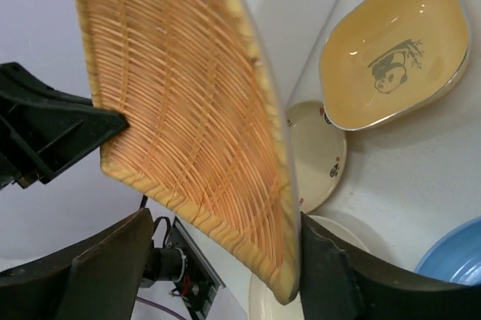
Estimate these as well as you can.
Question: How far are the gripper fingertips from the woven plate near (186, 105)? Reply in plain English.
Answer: From the fingertips, the distance to the woven plate near (186, 105) comes to 9.3cm.

